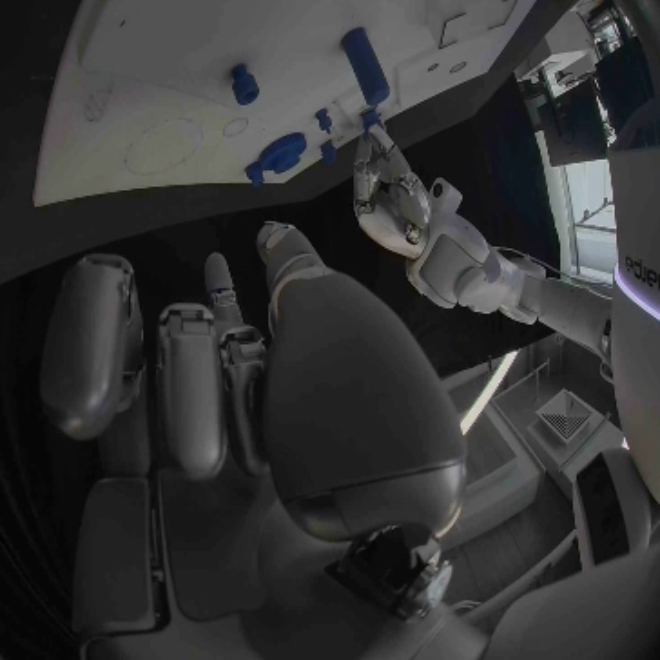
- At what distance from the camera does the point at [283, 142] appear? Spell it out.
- twenty-three centimetres
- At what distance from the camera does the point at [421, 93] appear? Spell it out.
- twenty-six centimetres
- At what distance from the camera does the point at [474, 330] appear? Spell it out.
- one hundred twenty-five centimetres
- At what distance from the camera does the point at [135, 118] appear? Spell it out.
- nine centimetres
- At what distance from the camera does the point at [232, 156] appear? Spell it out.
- twenty-one centimetres
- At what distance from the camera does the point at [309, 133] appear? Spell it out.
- twenty-five centimetres
